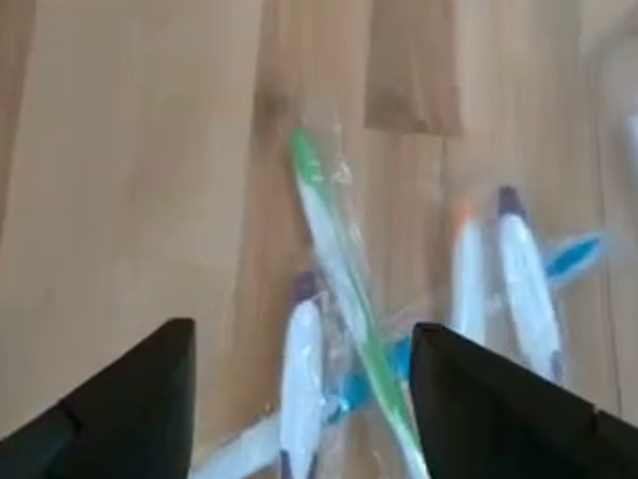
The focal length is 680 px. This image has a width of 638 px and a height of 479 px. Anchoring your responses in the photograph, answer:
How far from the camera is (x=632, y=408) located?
0.268 meters

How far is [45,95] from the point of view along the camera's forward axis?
24.8 centimetres

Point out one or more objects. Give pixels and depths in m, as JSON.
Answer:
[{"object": "green toothbrush", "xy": [345, 280], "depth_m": 0.255}]

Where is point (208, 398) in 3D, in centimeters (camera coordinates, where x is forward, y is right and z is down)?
(24.2, -4.0, 5.7)

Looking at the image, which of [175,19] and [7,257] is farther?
[175,19]

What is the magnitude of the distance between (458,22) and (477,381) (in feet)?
0.739

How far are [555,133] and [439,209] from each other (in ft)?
0.188

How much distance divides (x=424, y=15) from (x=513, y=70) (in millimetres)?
41

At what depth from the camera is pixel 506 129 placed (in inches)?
10.94

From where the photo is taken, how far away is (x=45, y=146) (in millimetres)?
245

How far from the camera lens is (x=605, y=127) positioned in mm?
285

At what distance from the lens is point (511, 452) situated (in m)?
0.077

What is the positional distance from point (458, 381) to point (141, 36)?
0.698 ft

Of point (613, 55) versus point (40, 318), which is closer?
point (40, 318)

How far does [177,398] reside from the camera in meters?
0.085

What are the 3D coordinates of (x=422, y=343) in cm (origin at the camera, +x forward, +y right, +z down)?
(10.3, 1.5, 1.5)

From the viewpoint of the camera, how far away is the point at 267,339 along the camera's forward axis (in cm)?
24.9

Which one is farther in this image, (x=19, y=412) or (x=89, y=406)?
(x=19, y=412)
